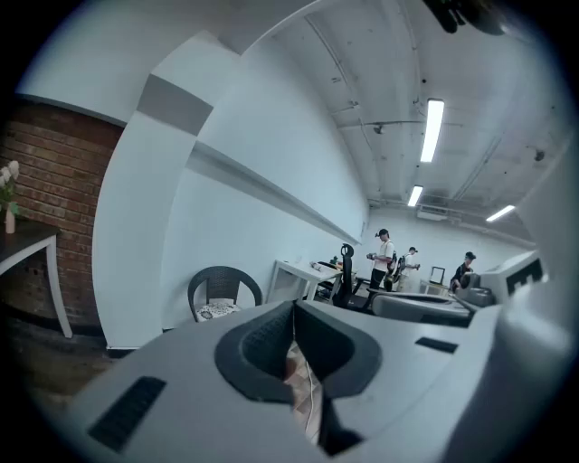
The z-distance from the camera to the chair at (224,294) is 1026 millimeters.
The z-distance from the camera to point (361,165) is 2948 millimeters.
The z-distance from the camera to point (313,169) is 1636 millimeters.
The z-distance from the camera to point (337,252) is 3288 millimeters.
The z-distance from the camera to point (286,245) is 1720 millimeters.
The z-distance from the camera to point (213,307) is 863 millimeters.
